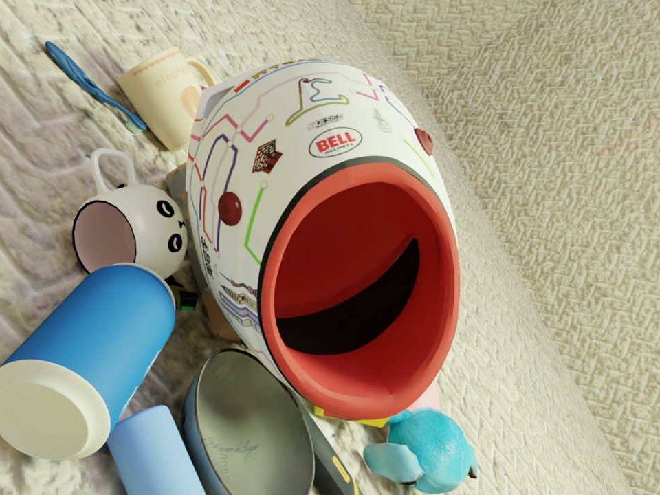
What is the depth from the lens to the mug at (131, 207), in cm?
54.9
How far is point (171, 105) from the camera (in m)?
0.72
